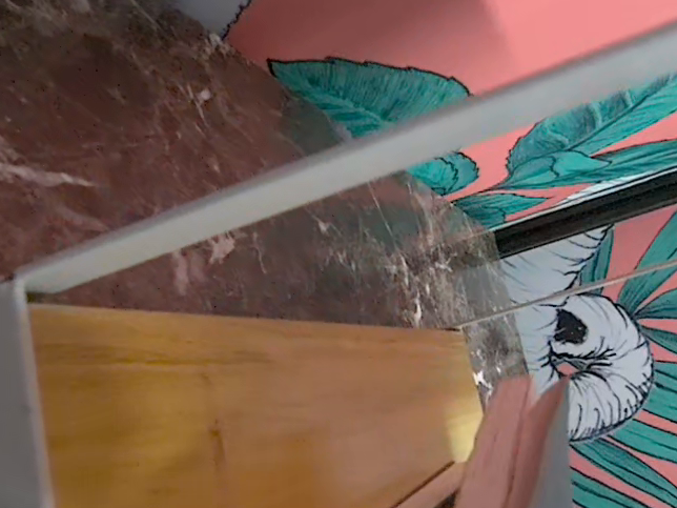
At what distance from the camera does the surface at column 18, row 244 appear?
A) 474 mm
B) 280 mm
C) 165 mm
C
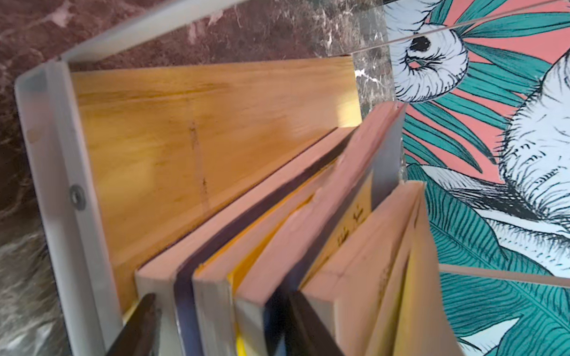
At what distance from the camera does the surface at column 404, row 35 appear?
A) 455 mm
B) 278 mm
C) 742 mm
C
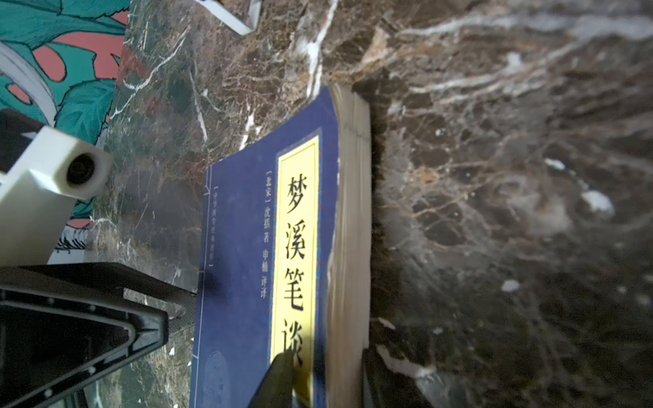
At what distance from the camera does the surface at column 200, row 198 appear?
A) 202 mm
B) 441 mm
A
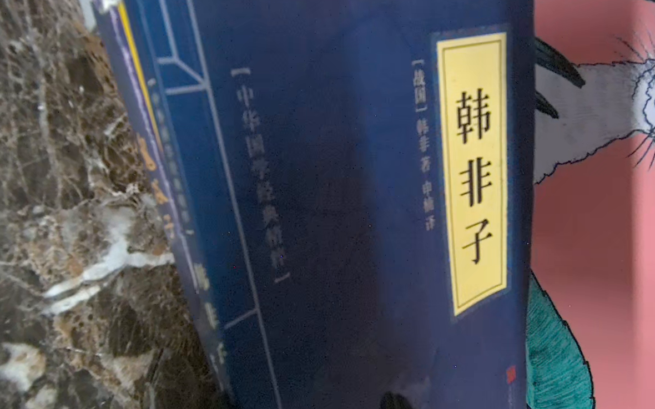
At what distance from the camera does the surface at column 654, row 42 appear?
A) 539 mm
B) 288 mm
B
